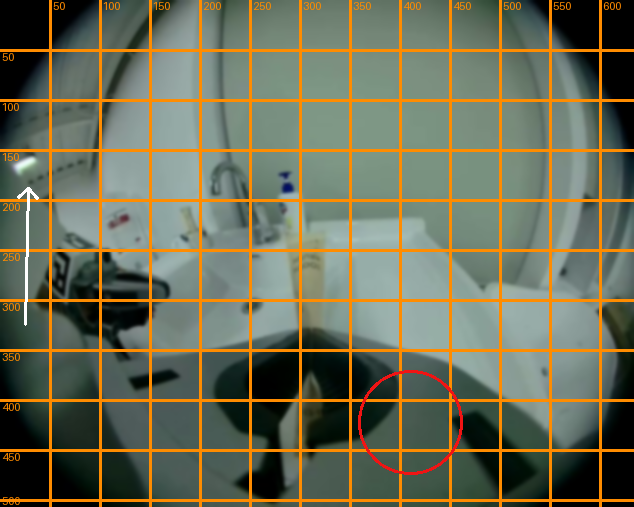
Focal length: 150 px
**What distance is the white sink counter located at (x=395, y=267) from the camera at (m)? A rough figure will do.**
~0.29 m

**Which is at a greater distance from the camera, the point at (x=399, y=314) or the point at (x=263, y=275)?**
the point at (x=263, y=275)

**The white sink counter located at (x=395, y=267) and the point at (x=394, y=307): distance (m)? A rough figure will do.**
~0.11 m

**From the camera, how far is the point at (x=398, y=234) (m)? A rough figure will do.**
~0.41 m

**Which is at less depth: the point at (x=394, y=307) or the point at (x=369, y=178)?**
the point at (x=394, y=307)

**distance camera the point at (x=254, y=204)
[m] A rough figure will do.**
~0.43 m

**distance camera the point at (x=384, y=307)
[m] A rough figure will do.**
~0.21 m

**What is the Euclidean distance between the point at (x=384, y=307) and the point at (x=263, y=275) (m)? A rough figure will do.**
~0.37 m

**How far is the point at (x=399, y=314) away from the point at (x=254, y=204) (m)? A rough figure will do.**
~0.46 m

